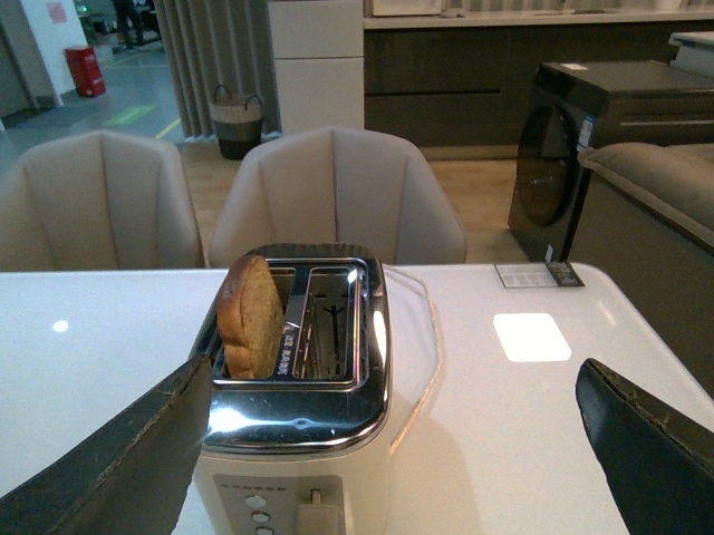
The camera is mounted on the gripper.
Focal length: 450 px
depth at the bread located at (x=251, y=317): 33.6 centimeters
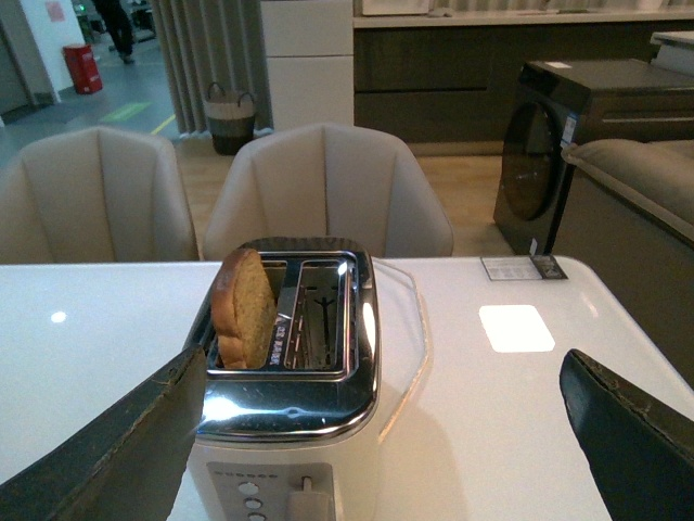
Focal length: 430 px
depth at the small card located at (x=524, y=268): 74.6 centimeters
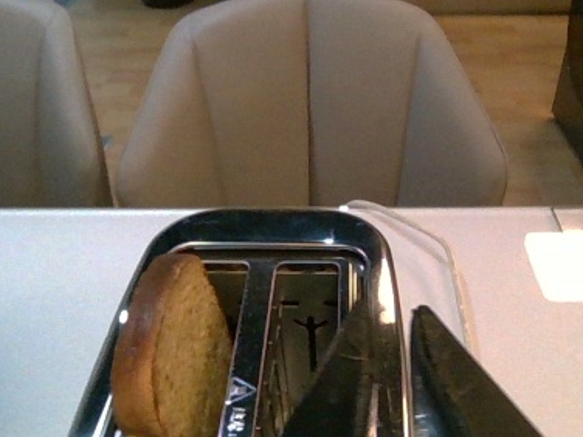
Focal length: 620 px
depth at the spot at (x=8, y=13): 85.4 centimeters
